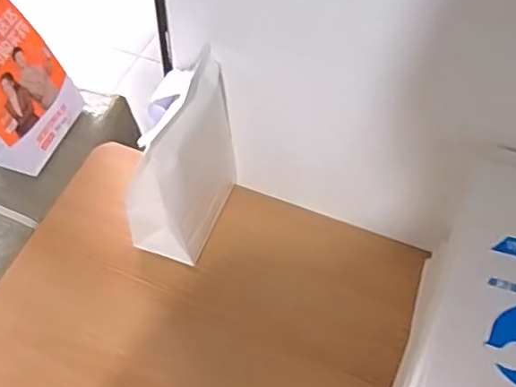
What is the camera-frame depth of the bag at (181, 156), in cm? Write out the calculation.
Edge pixels: (209, 49), (150, 253)
Physical span parallel to the image plane ≈ 25.7 cm
Span in the image = sqrt((209 - 150)^2 + (253 - 49)^2) = 212 px
Focal length ≈ 610 px
Depth = focal length * physical span / span in the image = 610 * 25.7 / 212 = 73.9 cm
